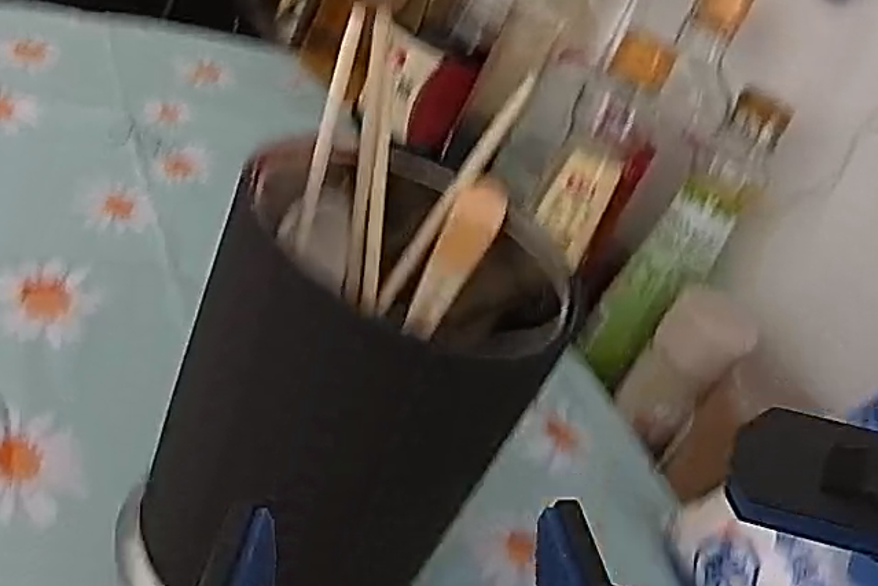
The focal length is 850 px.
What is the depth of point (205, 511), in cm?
25.5
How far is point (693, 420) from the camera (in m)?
0.46
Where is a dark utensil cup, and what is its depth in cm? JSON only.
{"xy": [311, 411], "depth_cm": 21.9}
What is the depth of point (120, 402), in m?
0.37
